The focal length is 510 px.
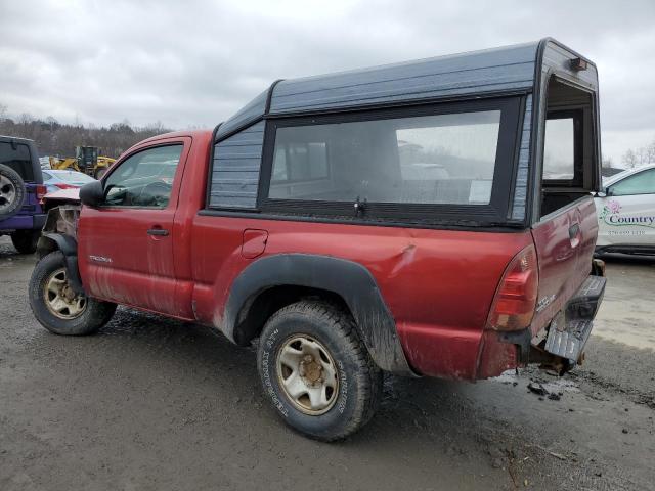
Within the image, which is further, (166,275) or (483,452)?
(166,275)

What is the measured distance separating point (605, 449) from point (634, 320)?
3.00 metres

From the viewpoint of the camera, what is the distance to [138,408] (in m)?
3.29

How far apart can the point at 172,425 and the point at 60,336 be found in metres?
2.13

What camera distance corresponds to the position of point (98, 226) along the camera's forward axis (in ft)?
13.5

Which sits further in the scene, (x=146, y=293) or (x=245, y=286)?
(x=146, y=293)

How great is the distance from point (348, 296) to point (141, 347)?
255cm

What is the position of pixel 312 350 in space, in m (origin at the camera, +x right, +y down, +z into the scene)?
(-0.09, 0.60, 2.91)

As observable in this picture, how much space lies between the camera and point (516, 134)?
2.34 metres

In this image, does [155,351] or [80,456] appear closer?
[80,456]

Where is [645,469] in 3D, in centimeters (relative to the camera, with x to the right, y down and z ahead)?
(171, 120, 273)

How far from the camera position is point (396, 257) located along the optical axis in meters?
2.50

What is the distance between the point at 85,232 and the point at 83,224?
7 cm

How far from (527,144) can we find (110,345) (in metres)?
3.76

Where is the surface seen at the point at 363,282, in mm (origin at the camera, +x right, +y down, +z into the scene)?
(184, 190, 2576)

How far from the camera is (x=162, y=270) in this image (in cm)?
365

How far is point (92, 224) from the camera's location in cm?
416

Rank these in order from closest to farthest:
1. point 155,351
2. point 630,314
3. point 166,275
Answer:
point 166,275, point 155,351, point 630,314

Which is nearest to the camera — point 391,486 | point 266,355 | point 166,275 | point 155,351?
point 391,486

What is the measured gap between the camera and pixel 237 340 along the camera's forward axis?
10.6ft

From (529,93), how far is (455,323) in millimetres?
1112

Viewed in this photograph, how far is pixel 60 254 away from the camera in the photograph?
4598mm

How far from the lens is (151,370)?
3916 millimetres
